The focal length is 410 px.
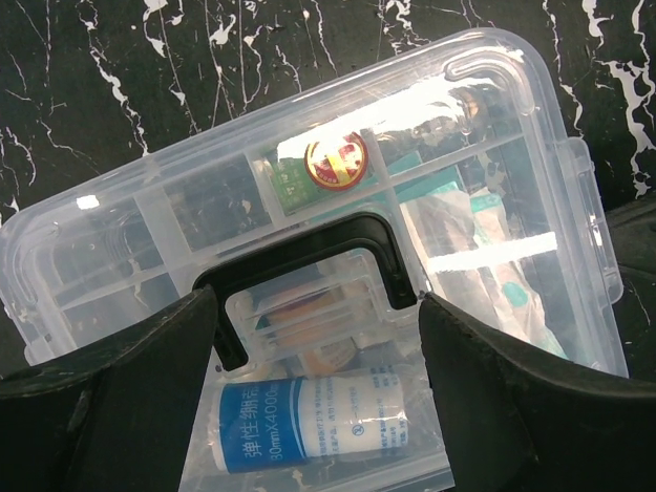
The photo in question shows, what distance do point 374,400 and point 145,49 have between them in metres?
0.252

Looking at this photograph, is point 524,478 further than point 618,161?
No

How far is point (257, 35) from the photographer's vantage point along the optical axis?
26.0 cm

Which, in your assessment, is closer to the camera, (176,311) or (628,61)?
(176,311)

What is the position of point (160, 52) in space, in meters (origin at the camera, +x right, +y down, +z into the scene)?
(-0.108, -0.125, 0.262)

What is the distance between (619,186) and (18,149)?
0.408 metres

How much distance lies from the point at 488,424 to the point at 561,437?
0.027 m

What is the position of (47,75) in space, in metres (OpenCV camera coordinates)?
(-0.184, -0.112, 0.264)

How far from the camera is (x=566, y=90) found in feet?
0.874

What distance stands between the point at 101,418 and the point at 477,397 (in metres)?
0.077

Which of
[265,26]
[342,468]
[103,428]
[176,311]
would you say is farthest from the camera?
[265,26]

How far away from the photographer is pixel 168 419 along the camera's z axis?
0.339 ft

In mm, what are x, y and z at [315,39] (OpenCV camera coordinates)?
(-8, -132, 261)

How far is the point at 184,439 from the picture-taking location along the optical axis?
114 millimetres

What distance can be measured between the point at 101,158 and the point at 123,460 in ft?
0.809

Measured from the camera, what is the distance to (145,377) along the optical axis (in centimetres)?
8.9

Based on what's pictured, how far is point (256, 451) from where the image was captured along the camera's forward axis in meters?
0.163

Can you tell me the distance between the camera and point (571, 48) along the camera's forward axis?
10.31 inches

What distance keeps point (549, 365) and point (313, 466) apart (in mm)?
124

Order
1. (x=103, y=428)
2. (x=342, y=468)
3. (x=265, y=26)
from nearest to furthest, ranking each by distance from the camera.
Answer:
1. (x=103, y=428)
2. (x=342, y=468)
3. (x=265, y=26)

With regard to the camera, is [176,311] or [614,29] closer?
[176,311]

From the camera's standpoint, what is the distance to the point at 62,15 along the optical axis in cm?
25.8

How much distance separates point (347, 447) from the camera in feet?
0.540
